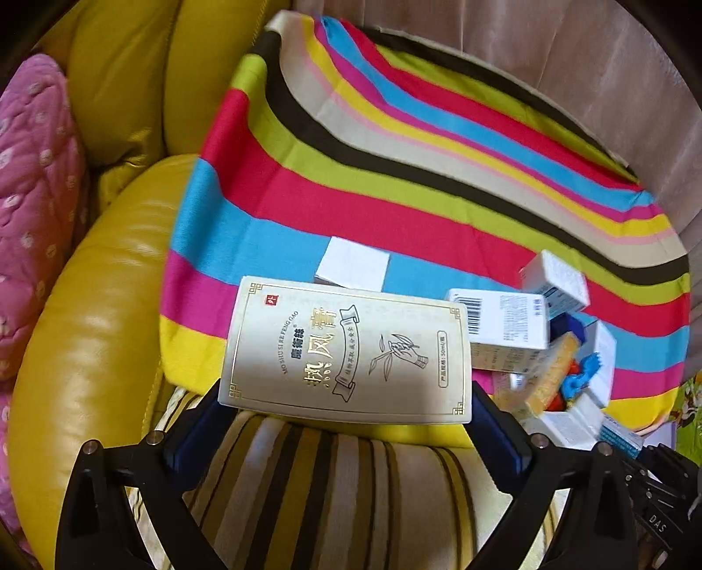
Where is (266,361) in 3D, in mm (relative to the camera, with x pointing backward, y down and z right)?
(-85, 19, -26)

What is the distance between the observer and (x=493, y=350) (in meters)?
0.144

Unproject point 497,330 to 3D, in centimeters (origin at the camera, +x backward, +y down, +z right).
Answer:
(-14.2, 1.6, 9.0)

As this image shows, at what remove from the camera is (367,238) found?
8.91 inches

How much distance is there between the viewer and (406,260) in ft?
0.727

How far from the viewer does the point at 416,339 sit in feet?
0.310

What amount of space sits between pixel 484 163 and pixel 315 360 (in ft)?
1.341

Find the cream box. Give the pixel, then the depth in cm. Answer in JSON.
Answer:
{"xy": [347, 351], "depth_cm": 8.9}

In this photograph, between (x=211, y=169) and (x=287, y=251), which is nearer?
(x=211, y=169)

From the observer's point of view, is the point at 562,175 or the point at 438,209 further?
the point at 562,175

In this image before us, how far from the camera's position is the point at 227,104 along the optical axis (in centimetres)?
15.4

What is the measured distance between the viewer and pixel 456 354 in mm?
94

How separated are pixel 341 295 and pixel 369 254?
7.4cm

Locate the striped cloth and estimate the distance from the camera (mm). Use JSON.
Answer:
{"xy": [395, 175], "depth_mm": 274}

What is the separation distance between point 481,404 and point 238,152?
0.235 metres

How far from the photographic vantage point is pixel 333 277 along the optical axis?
0.153 meters

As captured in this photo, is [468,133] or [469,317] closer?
[469,317]

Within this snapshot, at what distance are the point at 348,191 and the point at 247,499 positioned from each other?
25.5 centimetres

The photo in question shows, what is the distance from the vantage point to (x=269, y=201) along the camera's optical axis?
8.65 inches
